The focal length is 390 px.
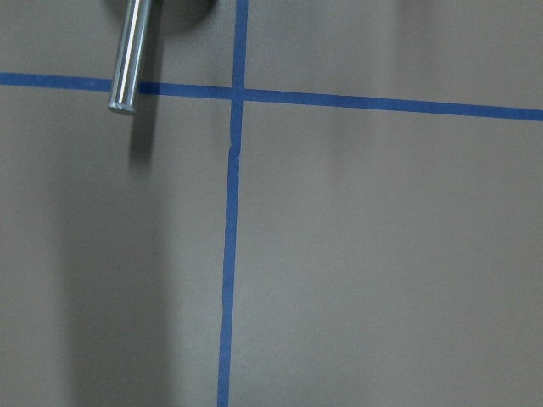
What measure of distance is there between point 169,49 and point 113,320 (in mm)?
232

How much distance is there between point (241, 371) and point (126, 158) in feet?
0.688

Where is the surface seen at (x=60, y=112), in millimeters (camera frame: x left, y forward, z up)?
(172, 318, 73)

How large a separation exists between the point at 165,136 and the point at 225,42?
92 millimetres

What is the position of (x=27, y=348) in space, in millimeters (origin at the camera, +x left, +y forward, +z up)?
(206, 329, -123)

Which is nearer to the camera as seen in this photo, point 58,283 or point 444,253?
point 58,283

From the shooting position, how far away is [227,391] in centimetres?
34.7

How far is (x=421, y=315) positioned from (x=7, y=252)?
1.185 feet

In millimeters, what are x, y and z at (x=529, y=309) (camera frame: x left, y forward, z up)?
(-240, 366, -101)

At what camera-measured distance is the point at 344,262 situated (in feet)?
1.140

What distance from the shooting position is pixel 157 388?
1.119ft

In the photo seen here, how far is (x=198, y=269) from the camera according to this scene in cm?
33.7

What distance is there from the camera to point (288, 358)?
1.146ft

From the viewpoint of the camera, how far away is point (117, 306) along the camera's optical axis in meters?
0.333

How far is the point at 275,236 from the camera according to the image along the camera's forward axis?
34.1cm

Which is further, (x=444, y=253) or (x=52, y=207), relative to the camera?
(x=444, y=253)

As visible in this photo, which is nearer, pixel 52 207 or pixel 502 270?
pixel 52 207

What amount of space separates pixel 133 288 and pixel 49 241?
79mm

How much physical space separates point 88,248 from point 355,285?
23.1 centimetres

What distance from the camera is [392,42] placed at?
13.28 inches

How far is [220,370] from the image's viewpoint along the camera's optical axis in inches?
13.58
